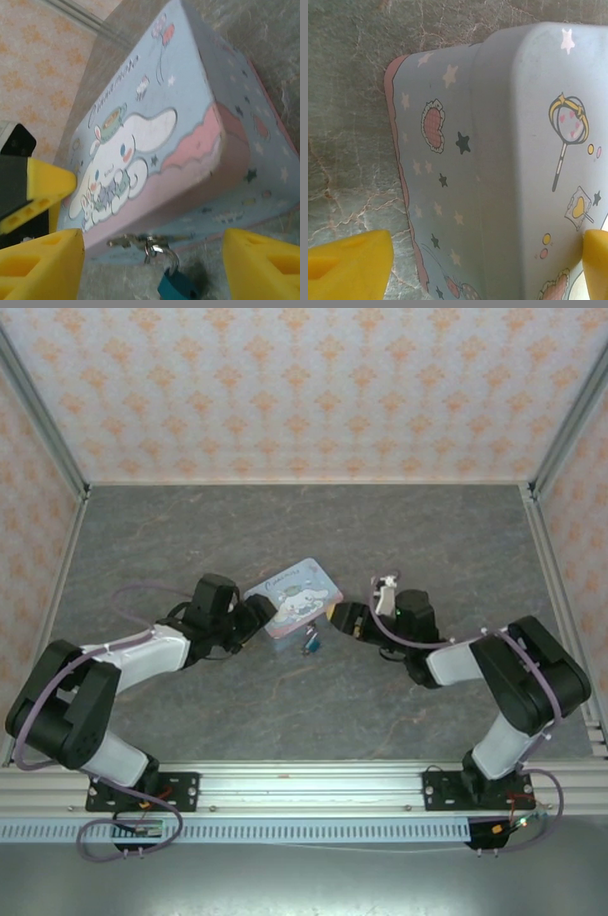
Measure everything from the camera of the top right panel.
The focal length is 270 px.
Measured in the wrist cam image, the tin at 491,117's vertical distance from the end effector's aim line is 2.0 inches up.
